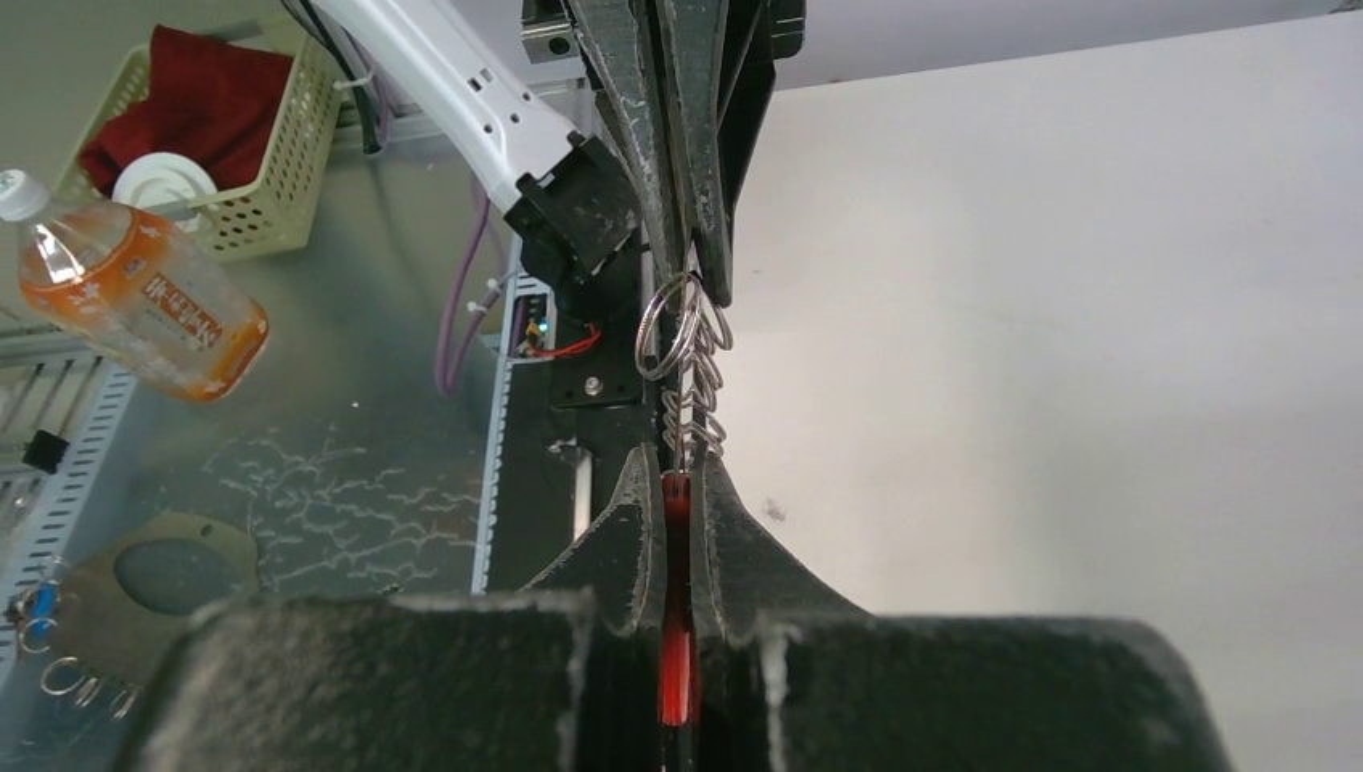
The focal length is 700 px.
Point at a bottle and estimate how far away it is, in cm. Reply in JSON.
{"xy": [137, 307], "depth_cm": 48.6}
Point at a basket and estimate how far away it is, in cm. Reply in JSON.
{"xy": [225, 131], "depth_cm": 70.3}
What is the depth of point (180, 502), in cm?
53.1
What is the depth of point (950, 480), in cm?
46.5
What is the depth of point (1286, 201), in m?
0.544
